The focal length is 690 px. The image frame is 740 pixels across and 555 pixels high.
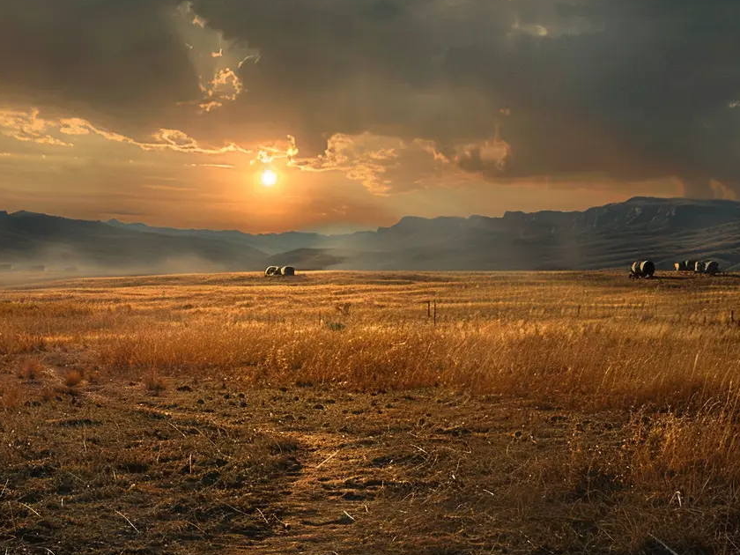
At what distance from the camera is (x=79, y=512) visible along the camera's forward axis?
6.88 metres

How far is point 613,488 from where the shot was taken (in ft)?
24.9

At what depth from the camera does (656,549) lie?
20.4 feet

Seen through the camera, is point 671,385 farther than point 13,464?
Yes

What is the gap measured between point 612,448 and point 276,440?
4358 mm

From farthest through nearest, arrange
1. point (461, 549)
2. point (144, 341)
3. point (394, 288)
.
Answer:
point (394, 288) > point (144, 341) > point (461, 549)

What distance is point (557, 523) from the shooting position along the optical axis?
6692 mm

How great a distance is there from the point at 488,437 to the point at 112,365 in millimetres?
11113

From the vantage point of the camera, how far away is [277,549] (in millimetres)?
6238

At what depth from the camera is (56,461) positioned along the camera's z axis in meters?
8.47

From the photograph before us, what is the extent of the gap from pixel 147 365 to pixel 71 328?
12836 mm

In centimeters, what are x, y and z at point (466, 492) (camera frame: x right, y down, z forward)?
(99, 229, 765)

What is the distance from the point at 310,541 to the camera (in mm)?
6440

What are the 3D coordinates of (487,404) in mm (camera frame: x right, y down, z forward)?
(1956, 2180, 12299)

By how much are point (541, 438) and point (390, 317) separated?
71.0ft

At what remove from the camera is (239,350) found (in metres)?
17.8

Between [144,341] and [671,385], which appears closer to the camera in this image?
[671,385]

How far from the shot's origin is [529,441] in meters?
9.67

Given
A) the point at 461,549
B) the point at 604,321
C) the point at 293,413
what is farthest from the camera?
the point at 604,321

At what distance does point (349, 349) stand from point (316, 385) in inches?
102

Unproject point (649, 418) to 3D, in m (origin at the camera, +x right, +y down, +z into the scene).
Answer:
(3.63, 1.85, 9.77)

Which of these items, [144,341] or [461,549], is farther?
[144,341]

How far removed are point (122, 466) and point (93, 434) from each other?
5.87 feet
